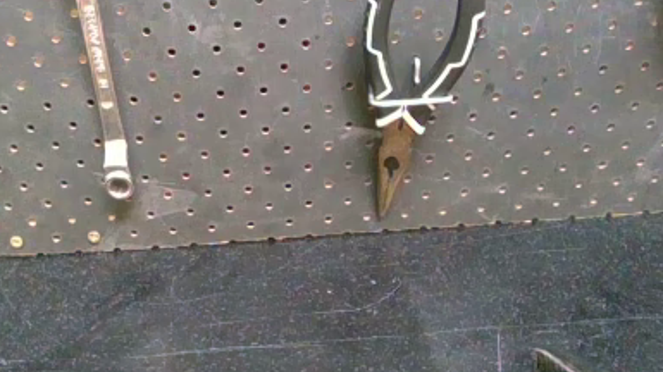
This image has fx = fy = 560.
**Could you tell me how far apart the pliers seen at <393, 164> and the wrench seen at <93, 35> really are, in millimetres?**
195 mm.

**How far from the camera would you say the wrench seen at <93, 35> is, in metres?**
0.291 m.

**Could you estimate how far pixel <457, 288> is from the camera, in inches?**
13.6 in.

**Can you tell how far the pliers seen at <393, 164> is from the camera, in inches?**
14.2 in.

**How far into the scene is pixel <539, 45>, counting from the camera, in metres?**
0.352 m.

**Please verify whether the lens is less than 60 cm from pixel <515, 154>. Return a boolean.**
True

